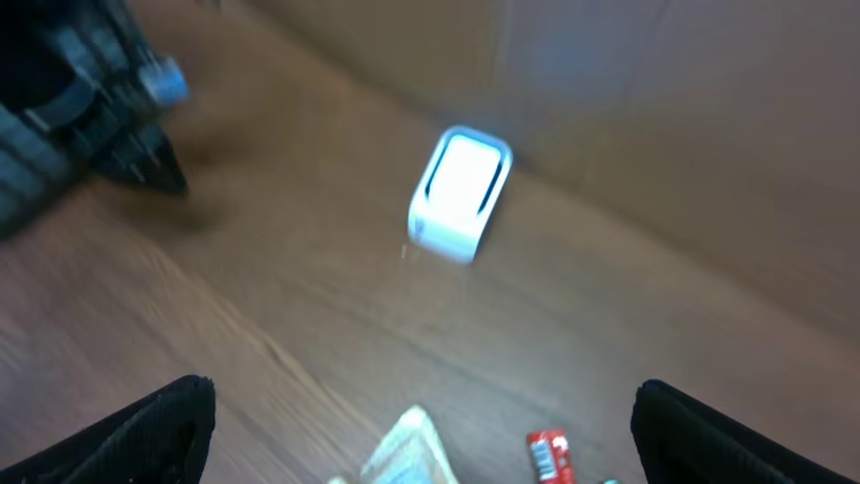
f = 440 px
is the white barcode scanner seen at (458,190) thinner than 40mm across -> no
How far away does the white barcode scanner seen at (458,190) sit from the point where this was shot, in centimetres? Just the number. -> 49.9
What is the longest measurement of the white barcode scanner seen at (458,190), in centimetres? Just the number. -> 15.1
